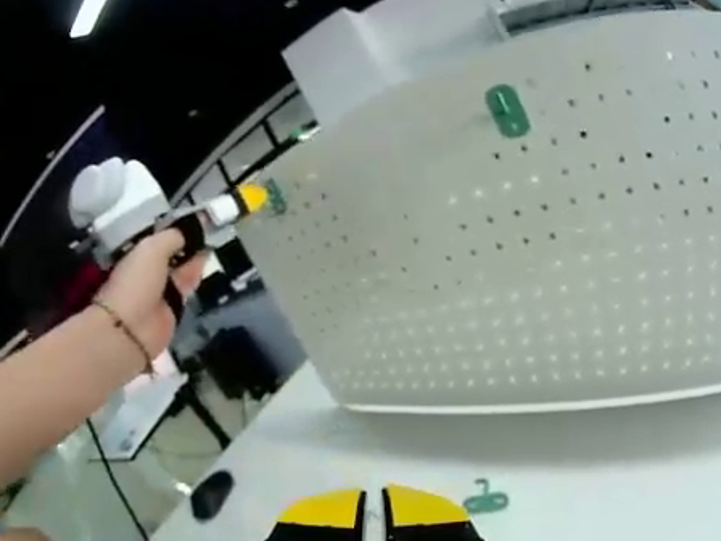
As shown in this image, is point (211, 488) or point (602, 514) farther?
point (211, 488)

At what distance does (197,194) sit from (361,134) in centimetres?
533.0

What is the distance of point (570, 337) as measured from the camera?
0.284 metres

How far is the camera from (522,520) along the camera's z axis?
0.714 feet

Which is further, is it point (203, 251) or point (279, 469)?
point (279, 469)

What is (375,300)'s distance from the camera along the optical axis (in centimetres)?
38.9

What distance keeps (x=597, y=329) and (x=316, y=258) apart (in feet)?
1.044

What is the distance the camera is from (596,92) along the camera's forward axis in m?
0.189

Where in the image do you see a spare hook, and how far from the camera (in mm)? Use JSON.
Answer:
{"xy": [486, 498], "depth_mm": 246}

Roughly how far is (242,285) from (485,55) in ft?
9.498

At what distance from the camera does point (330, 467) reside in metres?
0.403

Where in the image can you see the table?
[691, 527]

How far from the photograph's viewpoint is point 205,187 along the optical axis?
472.4 centimetres

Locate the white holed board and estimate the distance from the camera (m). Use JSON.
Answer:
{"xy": [576, 235], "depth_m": 0.247}

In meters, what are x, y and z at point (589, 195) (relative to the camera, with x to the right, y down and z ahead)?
(0.182, -0.069, 0.228)

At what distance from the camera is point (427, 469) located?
0.334 m

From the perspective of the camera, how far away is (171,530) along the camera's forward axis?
375 millimetres

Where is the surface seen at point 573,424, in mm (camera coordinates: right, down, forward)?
(231, 157, 288)

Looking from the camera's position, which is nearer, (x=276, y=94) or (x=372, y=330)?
(x=372, y=330)

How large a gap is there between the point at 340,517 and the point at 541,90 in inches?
11.44
